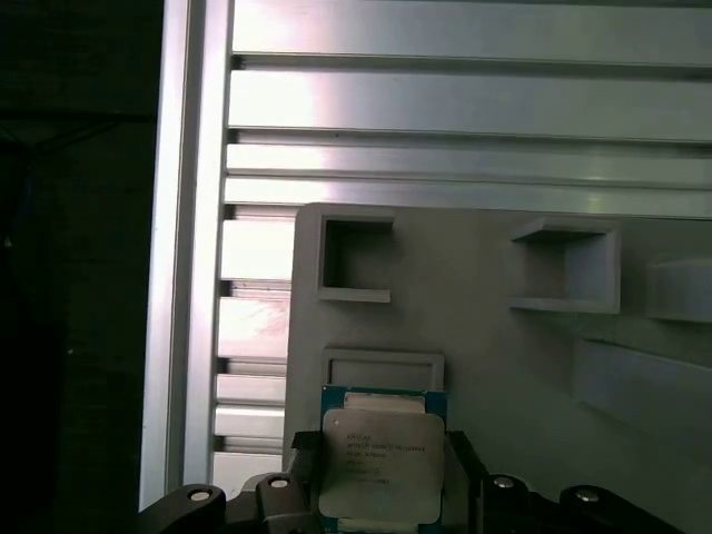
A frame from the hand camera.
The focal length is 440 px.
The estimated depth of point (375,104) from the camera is 9in.
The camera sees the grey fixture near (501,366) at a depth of 9in.
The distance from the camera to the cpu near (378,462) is 6in.
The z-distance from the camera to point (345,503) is 6in.
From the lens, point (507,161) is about 9in away.
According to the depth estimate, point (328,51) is 9in from the camera.
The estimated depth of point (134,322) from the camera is 42in.
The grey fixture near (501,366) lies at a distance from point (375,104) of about 6in.
